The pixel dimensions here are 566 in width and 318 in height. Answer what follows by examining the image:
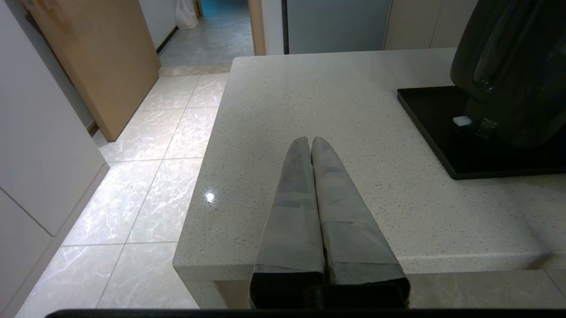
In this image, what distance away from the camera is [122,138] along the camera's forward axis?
2.05m

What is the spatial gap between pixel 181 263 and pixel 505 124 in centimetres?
46.9

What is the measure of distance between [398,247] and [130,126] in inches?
89.14

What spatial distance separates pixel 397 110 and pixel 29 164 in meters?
1.53

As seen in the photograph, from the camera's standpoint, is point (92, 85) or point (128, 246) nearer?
point (128, 246)

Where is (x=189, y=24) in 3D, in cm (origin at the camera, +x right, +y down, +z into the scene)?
(-134.1, -195.4, 405.5)

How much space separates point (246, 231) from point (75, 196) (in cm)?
156.8

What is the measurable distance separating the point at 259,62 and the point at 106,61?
5.632 ft

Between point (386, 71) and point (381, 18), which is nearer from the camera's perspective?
point (386, 71)

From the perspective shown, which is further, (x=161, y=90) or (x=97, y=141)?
(x=161, y=90)

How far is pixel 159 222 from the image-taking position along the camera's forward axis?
146.7 cm

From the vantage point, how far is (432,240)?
0.35 metres

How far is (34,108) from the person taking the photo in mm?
1300

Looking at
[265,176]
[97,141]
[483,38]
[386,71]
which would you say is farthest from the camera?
[97,141]

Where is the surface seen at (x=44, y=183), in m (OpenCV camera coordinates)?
(-1.130, 0.102, 1.349)

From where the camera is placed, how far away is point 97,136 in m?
2.05

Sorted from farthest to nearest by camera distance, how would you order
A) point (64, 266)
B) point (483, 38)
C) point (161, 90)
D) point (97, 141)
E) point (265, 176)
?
point (161, 90) > point (97, 141) > point (64, 266) > point (265, 176) > point (483, 38)

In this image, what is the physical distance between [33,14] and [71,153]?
0.71 m

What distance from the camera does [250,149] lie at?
0.50 m

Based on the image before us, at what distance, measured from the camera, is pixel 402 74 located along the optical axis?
677 mm

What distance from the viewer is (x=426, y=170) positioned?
0.44 metres

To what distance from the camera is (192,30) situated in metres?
3.98

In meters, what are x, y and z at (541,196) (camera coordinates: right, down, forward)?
(0.352, 0.046, 0.390)
